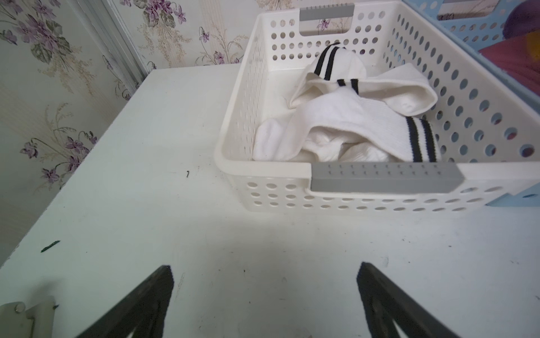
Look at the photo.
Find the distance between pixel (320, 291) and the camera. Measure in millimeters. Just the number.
146
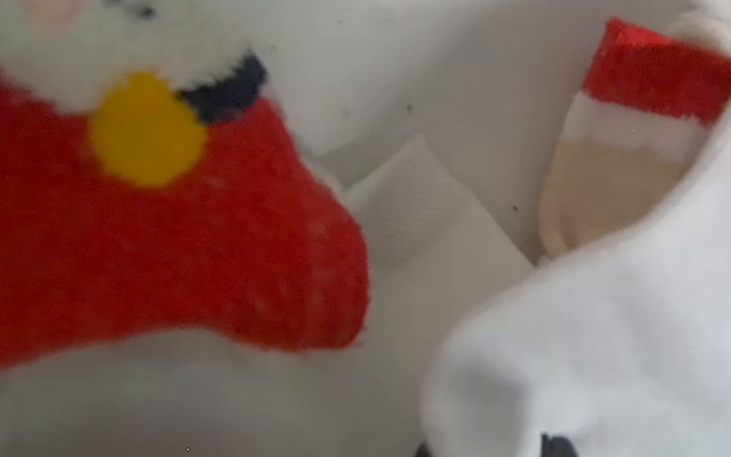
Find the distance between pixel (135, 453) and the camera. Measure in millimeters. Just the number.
103
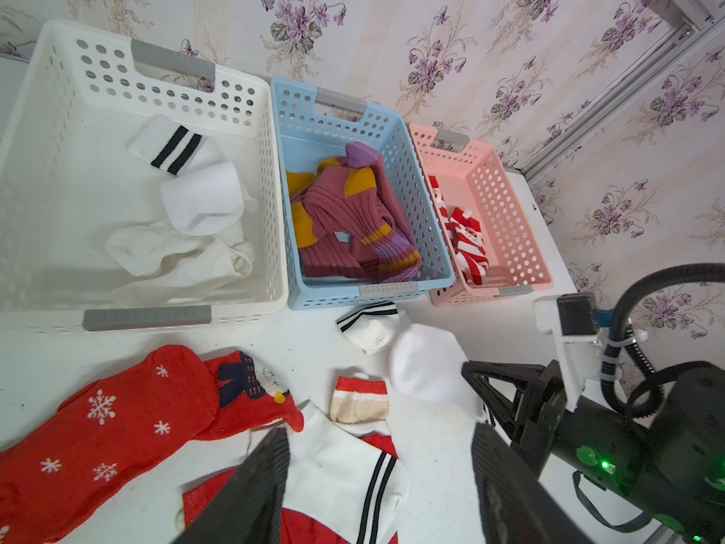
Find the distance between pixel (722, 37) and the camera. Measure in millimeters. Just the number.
497
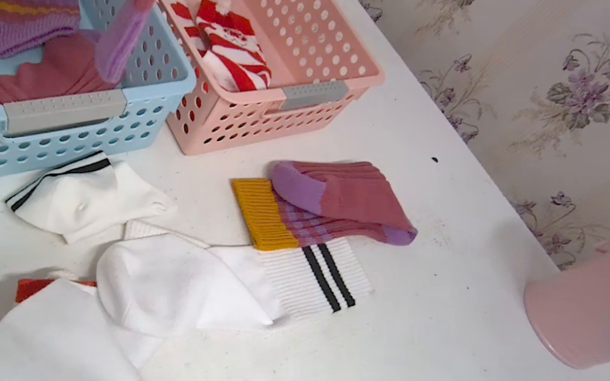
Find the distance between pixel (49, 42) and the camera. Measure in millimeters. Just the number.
354
